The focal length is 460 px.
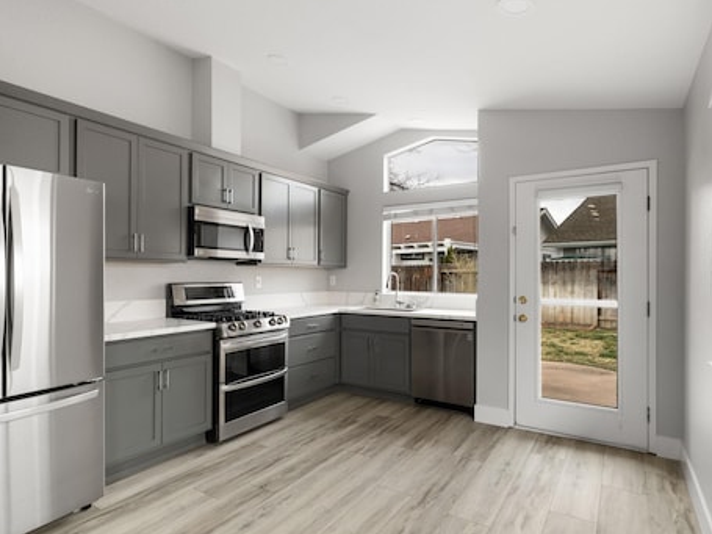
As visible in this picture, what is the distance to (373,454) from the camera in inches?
125

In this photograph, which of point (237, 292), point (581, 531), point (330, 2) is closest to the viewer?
point (581, 531)

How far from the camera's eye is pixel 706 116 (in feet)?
7.56

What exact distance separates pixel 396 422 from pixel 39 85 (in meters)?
3.55

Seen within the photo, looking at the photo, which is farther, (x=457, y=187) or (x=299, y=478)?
(x=457, y=187)

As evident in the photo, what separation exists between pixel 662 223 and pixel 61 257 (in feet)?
12.2

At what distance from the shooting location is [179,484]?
272 cm

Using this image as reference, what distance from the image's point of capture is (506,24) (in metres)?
2.50

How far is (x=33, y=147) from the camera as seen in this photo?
2.63 metres

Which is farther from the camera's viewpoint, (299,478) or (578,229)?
(578,229)

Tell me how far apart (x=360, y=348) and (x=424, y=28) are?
2.96 metres

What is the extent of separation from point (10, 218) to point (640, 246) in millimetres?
3784

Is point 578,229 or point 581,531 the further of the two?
point 578,229

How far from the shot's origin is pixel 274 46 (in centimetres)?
338

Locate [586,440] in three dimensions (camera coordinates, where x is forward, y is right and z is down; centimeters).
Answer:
(340, 176, 133)

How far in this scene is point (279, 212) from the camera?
4452 millimetres

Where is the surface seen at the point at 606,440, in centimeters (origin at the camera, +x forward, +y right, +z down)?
(332, 187, 129)

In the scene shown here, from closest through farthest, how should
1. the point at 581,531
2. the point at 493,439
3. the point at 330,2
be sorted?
the point at 581,531 → the point at 330,2 → the point at 493,439

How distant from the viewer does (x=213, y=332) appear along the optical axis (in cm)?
334

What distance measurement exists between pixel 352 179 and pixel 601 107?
2800mm

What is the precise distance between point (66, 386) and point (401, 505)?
73.7 inches

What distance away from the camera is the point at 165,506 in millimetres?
2470

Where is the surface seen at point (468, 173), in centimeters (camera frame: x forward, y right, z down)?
(487, 121, -100)
